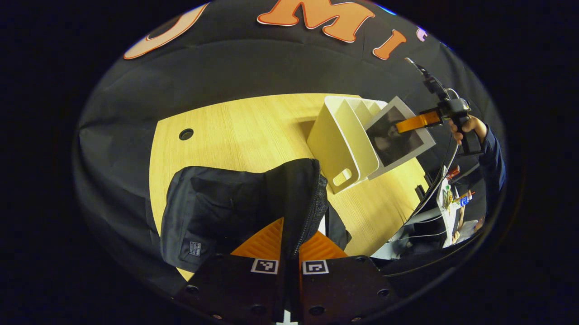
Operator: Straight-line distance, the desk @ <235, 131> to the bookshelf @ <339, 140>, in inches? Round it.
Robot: Roughly 14 inches
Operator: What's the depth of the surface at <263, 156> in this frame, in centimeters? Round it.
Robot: Roughly 44 centimeters
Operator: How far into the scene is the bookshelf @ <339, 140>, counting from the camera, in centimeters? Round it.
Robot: Roughly 34 centimeters
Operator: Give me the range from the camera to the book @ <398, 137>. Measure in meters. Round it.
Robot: Roughly 0.29 meters
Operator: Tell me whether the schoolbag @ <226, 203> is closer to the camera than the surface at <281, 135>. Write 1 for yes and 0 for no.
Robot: 1
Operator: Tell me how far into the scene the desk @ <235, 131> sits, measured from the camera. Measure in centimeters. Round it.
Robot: Roughly 47 centimeters
